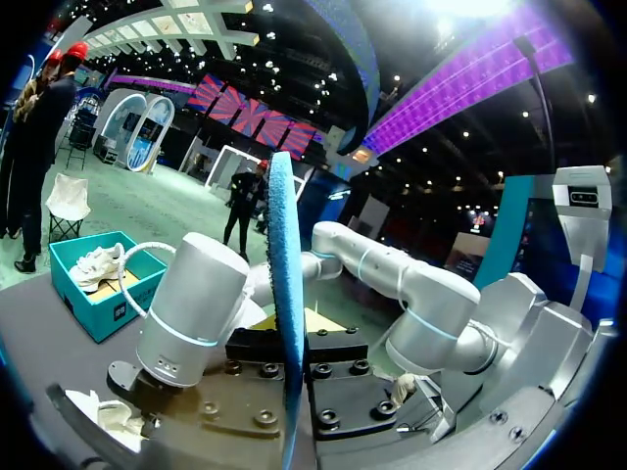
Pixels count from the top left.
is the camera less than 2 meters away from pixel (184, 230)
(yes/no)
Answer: no
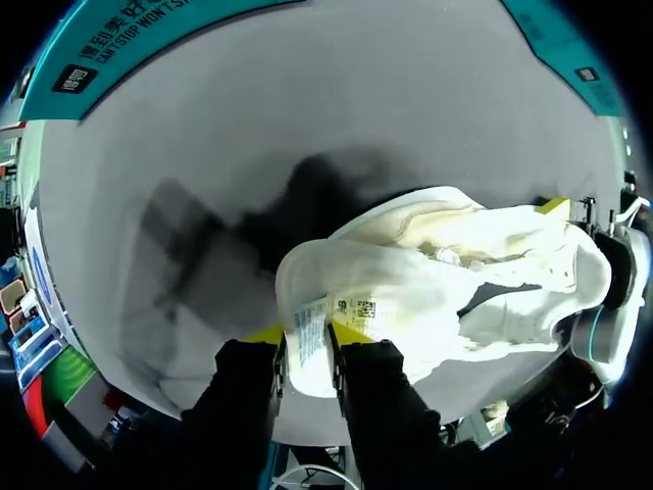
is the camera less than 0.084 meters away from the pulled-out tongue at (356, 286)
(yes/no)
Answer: no
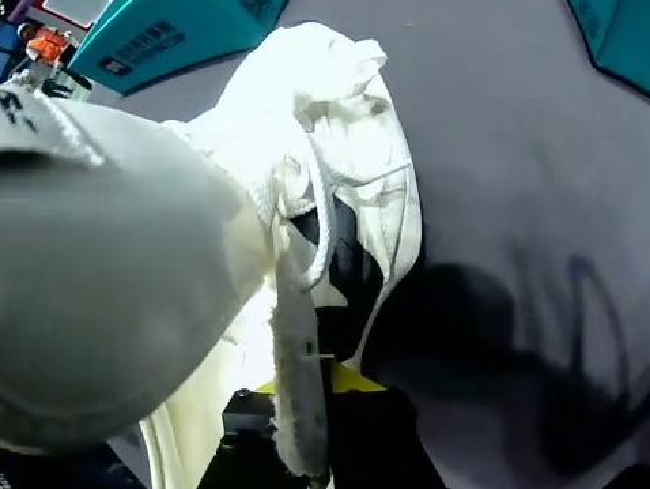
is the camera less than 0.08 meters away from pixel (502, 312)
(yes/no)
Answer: no
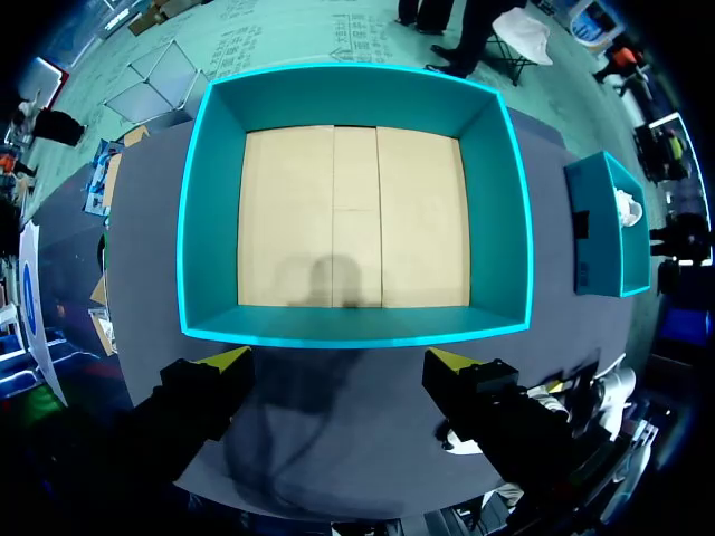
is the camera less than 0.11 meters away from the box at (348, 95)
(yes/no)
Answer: no
